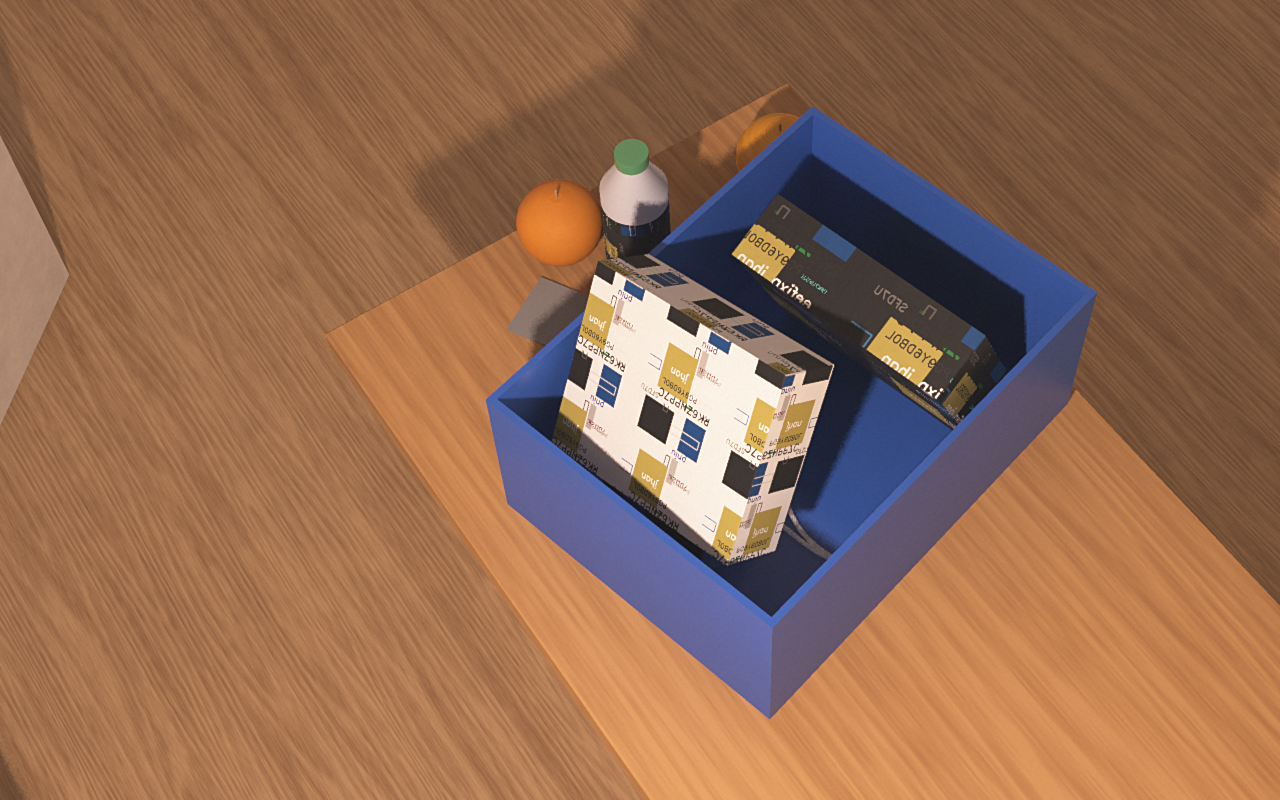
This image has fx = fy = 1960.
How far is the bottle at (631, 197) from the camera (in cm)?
172.6
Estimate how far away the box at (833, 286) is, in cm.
162.0
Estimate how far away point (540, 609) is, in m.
1.641
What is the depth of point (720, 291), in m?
1.762
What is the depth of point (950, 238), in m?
1.670
